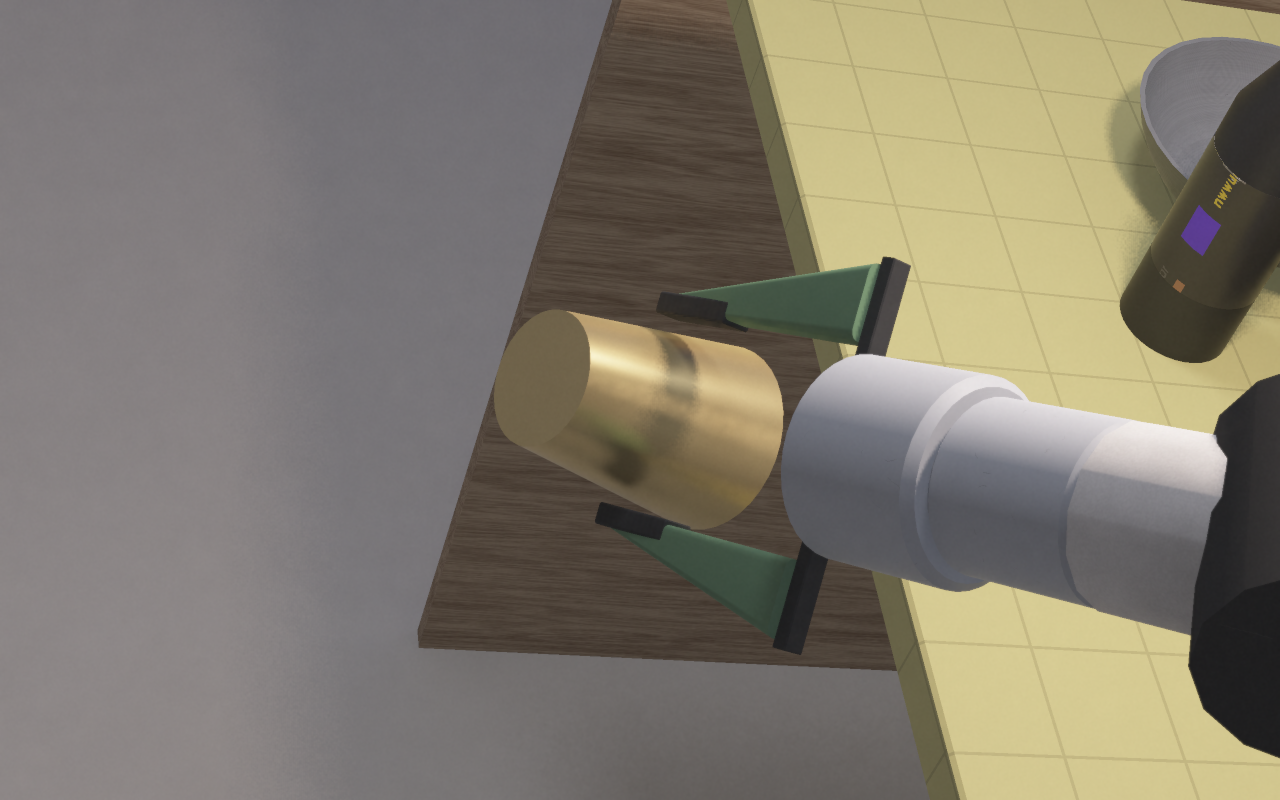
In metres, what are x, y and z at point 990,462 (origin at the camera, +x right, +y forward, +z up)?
(0.103, 0.655, -0.018)

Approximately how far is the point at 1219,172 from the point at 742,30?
0.317 m

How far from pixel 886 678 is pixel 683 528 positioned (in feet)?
4.616

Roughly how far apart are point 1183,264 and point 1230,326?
0.048 metres

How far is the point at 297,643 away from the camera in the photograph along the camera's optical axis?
2004mm

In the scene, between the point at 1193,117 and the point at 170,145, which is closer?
the point at 1193,117

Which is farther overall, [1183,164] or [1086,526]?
[1183,164]

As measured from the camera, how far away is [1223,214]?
1097 mm

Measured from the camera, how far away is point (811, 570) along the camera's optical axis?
730 millimetres

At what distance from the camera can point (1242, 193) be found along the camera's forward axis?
1.085 meters

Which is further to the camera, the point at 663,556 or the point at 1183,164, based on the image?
the point at 1183,164

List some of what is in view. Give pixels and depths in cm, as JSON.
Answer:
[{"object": "cup", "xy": [643, 413], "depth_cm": 78.3}]

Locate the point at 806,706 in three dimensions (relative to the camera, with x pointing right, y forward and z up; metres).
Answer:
(0.157, 2.106, -0.289)

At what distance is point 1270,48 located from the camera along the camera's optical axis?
1.301m

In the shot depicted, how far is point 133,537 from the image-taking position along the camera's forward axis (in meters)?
2.037

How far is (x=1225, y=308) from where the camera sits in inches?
44.60

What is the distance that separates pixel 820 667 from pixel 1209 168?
1.114 m

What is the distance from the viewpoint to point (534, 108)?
102.88 inches
